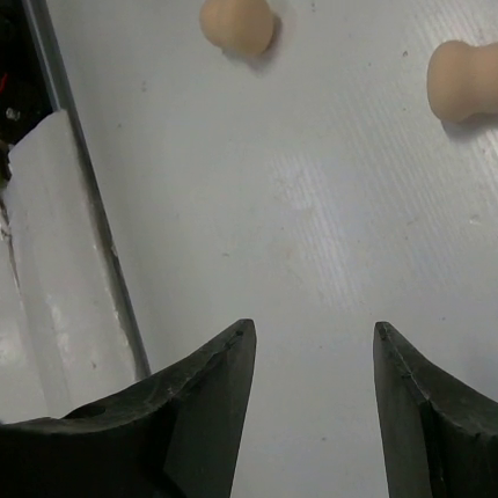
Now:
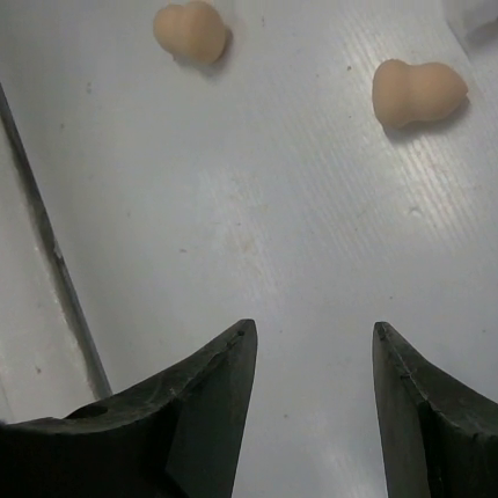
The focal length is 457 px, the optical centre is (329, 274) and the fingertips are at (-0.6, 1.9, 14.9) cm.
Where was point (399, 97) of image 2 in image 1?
[458, 85]
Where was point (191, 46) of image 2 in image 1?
[235, 37]
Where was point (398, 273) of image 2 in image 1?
[453, 290]
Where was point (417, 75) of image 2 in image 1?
[481, 58]
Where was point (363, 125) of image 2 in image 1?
[419, 119]
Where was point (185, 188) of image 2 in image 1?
[230, 188]
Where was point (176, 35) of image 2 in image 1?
[220, 26]
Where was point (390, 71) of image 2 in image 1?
[449, 55]
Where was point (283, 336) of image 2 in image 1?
[323, 352]
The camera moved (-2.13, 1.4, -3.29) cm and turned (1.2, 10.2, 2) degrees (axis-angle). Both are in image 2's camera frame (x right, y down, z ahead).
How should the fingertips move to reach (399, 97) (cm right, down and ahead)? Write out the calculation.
In image 1: (458, 85)
Lens distortion: small
With the camera's turn undone = (458, 85) rotated by (-1.2, -10.2, -2) degrees = (367, 99)
Parallax in x = 367 - 399 = -32 px
Pixels from centre = 367 - 329 = 38 px
Depth = (focal length × move right - pixels from centre × move ahead) / parallax = (457 × (-2.13) - 38 × (-3.29)) / (-32) = (-973.41 - (-125.02)) / (-32) = -848.39 / (-32) = 26.5 cm
Right of the camera = (x - centre x) × depth / focal length = (399 - 329) × 26.5 / 457 = 4.1 cm
Down from the camera = (y - centre y) × depth / focal length = (97 - 274) × 26.5 / 457 = -10.3 cm
From the fingertips = (right, down, depth) - fingertips = (4.1, -10.3, 26.5) - (-0.6, 1.9, 14.9) = (4.7, -12.2, 11.6) cm
Between the fingers? no
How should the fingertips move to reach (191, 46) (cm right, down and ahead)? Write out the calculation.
In image 1: (235, 37)
Lens distortion: small
With the camera's turn undone = (235, 37) rotated by (-1.2, -10.2, -2) degrees = (139, 41)
Parallax in x = 139 - 191 = -52 px
Pixels from centre = 139 - 329 = -190 px
Depth = (focal length × move right - pixels from centre × move ahead) / parallax = (457 × (-2.13) - (-190) × (-3.29)) / (-52) = (-973.41 - 625.1) / (-52) = -1598.51 / (-52) = 30.7 cm
Right of the camera ≈ -9.4 cm
Down from the camera ≈ -15.5 cm
From the fingertips = (right, down, depth) - fingertips = (-9.4, -15.5, 30.7) - (-0.6, 1.9, 14.9) = (-8.8, -17.4, 15.8) cm
Between the fingers? no
